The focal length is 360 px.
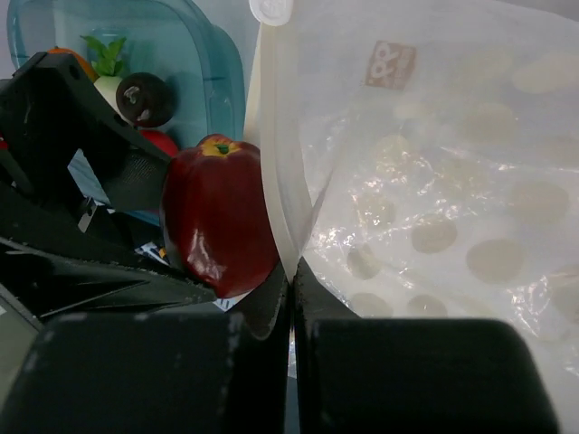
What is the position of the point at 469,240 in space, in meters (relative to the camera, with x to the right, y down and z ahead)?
(0.171, 0.024, 0.333)

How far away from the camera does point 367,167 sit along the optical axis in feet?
1.181

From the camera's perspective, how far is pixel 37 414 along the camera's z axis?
3.0 centimetres

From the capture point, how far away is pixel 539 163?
283 millimetres

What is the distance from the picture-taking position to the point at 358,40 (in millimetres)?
316

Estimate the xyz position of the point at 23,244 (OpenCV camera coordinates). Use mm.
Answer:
(-103, 12, 137)

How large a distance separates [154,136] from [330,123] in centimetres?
23.2

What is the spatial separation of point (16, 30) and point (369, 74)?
451 millimetres

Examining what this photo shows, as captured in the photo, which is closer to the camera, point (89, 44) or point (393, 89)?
point (393, 89)

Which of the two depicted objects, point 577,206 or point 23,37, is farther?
point 23,37

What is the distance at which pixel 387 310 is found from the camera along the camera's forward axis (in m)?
0.382

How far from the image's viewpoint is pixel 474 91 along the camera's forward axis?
29.3 cm

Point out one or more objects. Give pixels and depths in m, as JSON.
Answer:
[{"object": "apple", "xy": [222, 213], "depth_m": 0.186}]

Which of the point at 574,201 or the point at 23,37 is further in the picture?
the point at 23,37

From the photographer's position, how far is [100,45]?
465mm

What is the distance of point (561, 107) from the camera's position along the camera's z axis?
0.871ft

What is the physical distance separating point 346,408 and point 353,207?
0.355m

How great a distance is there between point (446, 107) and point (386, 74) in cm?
6.0
